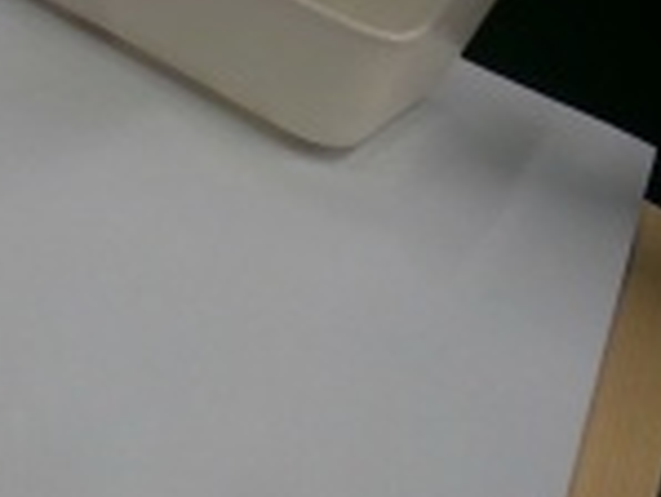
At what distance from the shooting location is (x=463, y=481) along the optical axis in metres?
0.256

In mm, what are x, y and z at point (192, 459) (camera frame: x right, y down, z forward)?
(-31, 49, 219)

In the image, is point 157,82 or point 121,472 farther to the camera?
point 157,82

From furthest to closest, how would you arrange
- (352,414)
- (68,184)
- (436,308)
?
1. (436,308)
2. (68,184)
3. (352,414)

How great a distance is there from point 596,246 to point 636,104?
0.166m

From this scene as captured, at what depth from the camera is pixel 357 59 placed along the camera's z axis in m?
0.347

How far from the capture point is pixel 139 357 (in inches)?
9.45

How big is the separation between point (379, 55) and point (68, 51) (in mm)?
117

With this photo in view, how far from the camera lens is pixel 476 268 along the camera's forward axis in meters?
0.354

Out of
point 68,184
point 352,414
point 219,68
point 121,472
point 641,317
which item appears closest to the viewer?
point 121,472

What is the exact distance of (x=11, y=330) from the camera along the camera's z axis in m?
0.227

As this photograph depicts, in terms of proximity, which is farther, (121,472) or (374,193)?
(374,193)

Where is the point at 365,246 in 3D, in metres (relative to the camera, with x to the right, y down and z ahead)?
(0.010, 0.000, 0.335)

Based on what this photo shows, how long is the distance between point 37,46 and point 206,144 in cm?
7.8

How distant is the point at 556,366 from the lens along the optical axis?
0.324m

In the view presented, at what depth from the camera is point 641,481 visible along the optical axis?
31.2 cm

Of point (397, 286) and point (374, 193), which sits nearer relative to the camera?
point (397, 286)

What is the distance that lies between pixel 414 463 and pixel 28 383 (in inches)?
3.98

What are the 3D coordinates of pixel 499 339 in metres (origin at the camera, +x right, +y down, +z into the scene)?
(0.051, 0.029, 0.322)

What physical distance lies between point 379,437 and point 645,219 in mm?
272

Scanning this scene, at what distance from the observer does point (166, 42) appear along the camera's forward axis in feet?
1.212

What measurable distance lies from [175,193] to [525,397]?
0.123 meters

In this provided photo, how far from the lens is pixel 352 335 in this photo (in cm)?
28.9
